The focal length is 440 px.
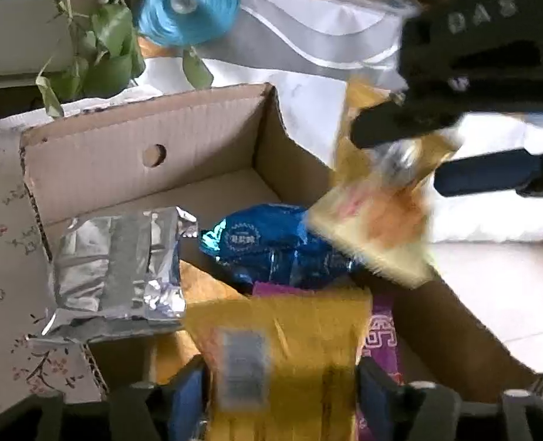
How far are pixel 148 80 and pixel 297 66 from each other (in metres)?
0.18

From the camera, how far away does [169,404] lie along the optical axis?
0.10 metres

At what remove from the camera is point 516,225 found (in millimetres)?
869

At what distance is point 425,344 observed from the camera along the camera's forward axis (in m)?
0.26

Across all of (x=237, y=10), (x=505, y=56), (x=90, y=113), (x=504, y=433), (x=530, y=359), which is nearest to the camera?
(x=504, y=433)

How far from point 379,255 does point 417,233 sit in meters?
0.02

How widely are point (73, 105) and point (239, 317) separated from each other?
38.6cm

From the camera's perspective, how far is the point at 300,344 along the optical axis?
0.13 metres

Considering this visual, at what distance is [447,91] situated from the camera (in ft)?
0.39

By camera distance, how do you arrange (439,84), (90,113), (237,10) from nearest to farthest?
(439,84) < (90,113) < (237,10)

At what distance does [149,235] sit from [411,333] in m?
0.17

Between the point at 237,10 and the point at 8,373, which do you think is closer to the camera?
the point at 8,373

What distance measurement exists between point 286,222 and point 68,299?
124 millimetres

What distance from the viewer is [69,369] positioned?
0.733 ft

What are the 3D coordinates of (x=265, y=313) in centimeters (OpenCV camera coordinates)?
(-0.2, 2.9, 13.5)

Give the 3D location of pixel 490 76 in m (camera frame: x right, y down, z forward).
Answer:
(0.057, -0.039, 0.101)

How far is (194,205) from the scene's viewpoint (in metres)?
0.33

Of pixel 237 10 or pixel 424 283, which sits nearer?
pixel 424 283

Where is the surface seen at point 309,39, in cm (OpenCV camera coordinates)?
(4.3, -21.3, 48.0)

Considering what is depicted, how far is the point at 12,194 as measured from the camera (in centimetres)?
31.9

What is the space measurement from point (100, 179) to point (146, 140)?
42 mm

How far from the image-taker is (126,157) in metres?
0.29
